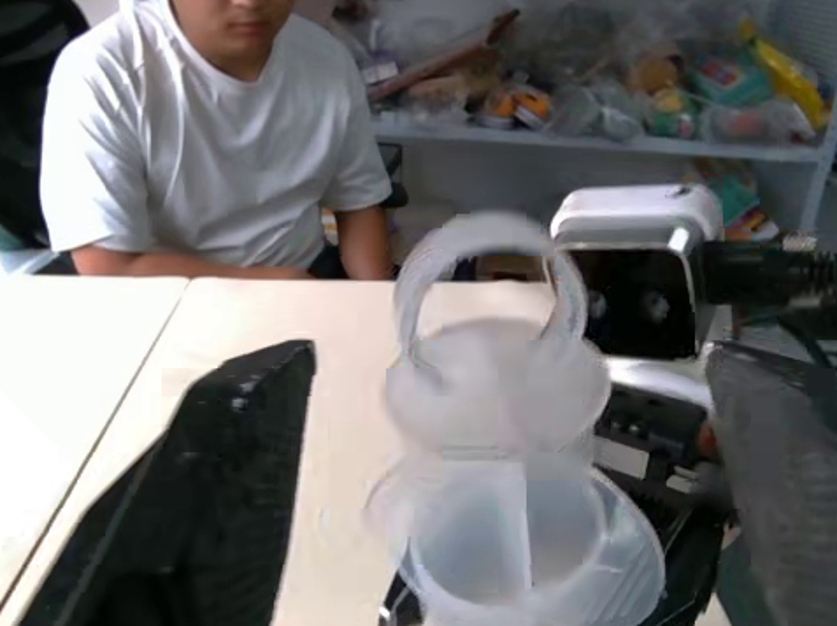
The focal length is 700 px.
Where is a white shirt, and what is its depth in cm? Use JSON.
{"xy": [171, 155], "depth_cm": 92.1}
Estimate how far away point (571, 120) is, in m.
1.492
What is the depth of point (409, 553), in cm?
12.0
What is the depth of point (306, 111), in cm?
100.9
